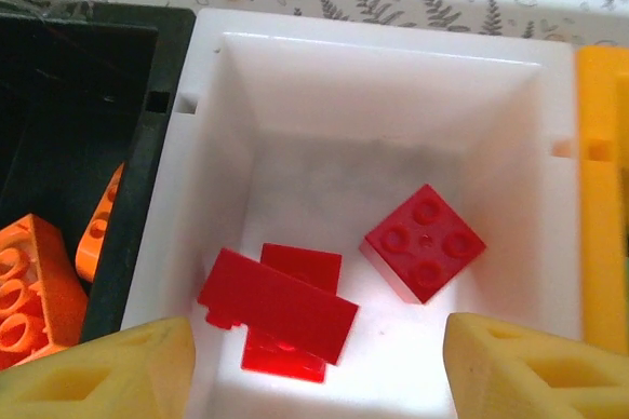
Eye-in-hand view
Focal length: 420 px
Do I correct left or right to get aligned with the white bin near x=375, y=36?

Right.

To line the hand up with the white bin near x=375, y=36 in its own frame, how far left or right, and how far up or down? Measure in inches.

Right by 0.7in, up by 2.2in.

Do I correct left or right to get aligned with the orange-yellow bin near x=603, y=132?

Right.

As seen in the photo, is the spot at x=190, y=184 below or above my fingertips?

Above.

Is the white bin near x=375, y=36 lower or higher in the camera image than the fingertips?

Higher.

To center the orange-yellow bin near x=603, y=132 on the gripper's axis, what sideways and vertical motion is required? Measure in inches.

Right by 3.2in, up by 1.3in.

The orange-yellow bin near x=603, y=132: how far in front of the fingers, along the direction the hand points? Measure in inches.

Roughly 1.7in.

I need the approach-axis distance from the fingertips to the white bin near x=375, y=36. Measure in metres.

Roughly 0.069m.

